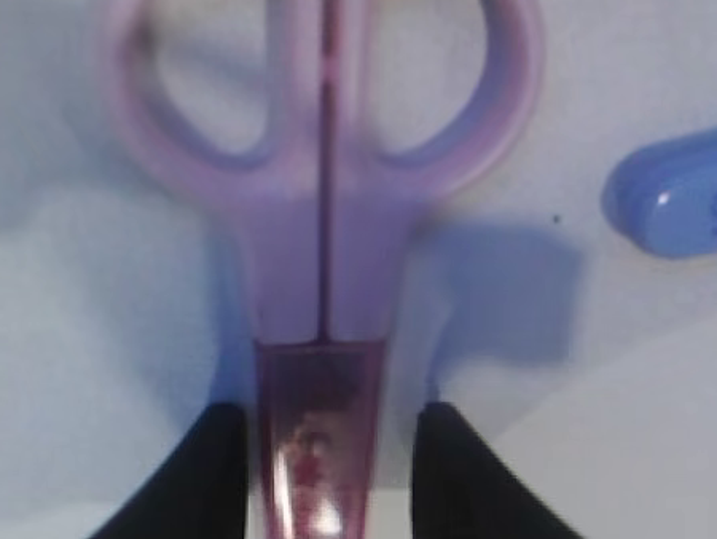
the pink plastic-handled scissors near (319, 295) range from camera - 105 mm.
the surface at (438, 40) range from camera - 100 mm.
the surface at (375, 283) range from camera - 106 mm.
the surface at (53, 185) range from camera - 102 mm.
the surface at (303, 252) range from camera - 102 mm.
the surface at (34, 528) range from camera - 127 mm.
